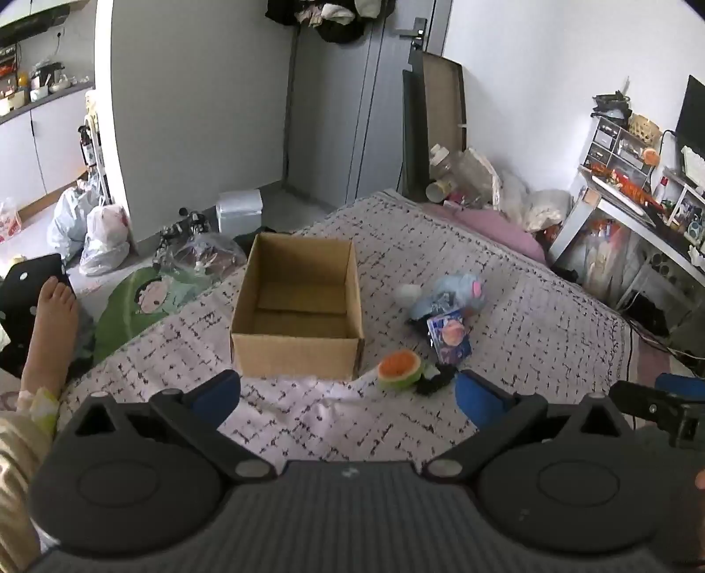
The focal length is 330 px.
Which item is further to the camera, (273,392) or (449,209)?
(449,209)

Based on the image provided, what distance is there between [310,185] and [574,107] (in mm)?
1357

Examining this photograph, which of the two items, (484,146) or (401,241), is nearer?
(401,241)

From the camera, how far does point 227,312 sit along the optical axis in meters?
0.49

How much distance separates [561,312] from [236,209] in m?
1.29

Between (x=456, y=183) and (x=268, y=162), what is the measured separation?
43.38 inches

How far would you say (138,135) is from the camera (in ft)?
3.22

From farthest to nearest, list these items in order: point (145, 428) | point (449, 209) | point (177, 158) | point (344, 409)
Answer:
1. point (177, 158)
2. point (449, 209)
3. point (344, 409)
4. point (145, 428)

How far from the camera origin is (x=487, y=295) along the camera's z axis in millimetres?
598

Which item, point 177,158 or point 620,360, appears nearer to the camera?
point 620,360

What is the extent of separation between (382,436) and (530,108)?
3.766 ft

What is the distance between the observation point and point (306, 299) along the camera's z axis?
531 mm

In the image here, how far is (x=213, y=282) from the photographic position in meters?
1.15

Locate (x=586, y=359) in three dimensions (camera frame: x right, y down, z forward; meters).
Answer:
(0.443, 0.122, 0.489)

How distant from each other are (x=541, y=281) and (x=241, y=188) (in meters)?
1.47

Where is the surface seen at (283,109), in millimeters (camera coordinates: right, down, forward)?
(-348, -978, 1526)

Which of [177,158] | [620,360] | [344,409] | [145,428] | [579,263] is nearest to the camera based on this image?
[145,428]

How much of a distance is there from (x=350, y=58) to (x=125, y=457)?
1.58 metres

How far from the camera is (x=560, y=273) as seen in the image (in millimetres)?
1077

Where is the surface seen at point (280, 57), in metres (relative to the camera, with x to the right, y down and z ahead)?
(-0.342, -1.171, 1.292)

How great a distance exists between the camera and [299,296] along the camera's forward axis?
53.4 cm

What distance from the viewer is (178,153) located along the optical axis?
1.18m

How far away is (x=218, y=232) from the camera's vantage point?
4.551ft
